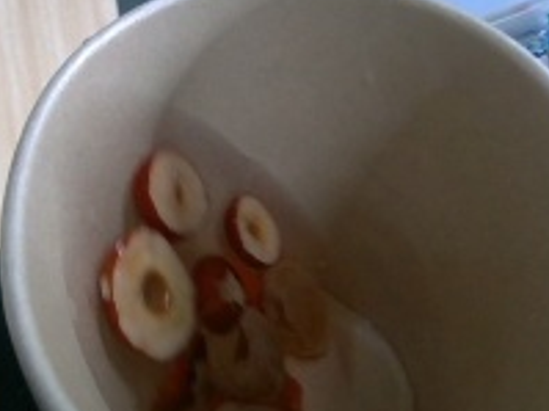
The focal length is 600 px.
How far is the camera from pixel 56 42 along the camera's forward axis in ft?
1.427

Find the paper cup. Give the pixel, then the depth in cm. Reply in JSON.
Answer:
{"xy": [475, 199], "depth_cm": 9.7}

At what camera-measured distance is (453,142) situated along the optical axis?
0.319 feet

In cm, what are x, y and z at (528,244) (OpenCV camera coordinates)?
(3.7, 0.6, 9.0)

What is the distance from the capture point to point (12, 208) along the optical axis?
0.218ft

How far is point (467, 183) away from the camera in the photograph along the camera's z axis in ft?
0.320

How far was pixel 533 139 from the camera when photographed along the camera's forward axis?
87 millimetres

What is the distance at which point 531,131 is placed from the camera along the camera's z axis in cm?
8.7

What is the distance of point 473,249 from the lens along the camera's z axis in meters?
0.100

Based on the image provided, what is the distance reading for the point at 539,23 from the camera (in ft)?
4.533
